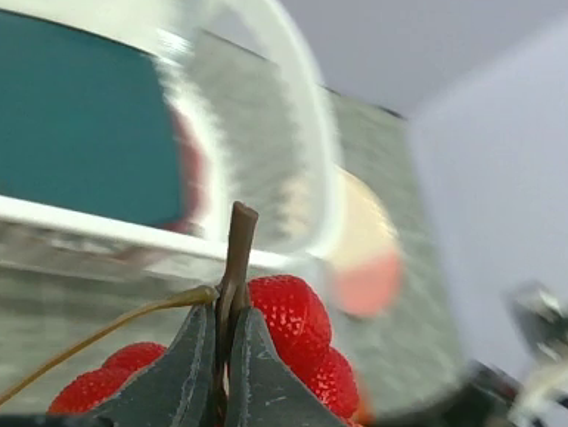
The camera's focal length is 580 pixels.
Range to the spot at pixel [549, 392]? Use mm.
The spot at pixel [549, 392] sits about 308 millimetres away.
Range to the spot at pixel [192, 48]? Use mm.
The spot at pixel [192, 48] sits about 609 millimetres away.
Range to the spot at pixel [462, 410]? Use mm.
The spot at pixel [462, 410] sits about 325 millimetres away.
Range to the spot at pixel [177, 225]? Use mm.
The spot at pixel [177, 225] sits about 480 millimetres away.
Range to the spot at pixel [480, 410]? Use mm.
The spot at pixel [480, 410] sits about 312 millimetres away.
Range to the spot at pixel [461, 3]? Use mm.
The spot at pixel [461, 3] sits about 753 millimetres away.
Depth of the spot at pixel [292, 113] from the viewer? Use mm.
Its depth is about 599 millimetres.
